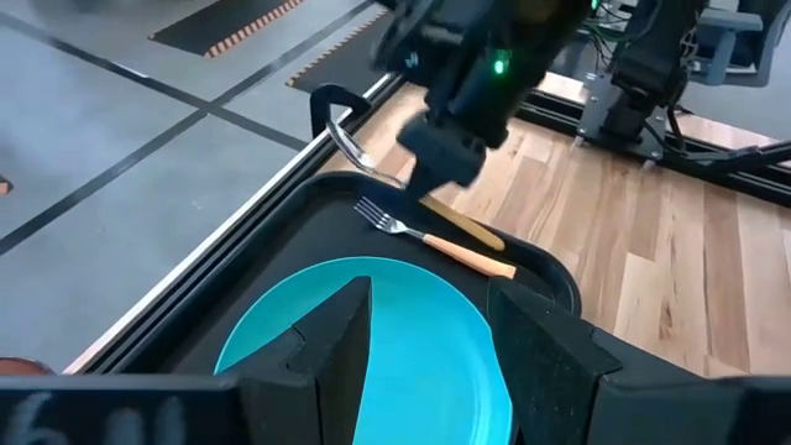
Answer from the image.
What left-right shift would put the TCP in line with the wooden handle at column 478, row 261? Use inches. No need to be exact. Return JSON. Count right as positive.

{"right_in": 3}

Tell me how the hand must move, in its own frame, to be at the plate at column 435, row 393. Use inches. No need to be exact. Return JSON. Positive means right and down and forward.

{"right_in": 1, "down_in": 8, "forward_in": 8}

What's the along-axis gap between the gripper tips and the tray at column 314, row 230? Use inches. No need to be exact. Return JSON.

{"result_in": 14}

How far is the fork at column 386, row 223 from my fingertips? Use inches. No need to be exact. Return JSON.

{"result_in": 15}

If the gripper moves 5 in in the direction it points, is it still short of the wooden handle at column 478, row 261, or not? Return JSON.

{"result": true}

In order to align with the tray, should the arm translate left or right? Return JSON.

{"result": "left"}

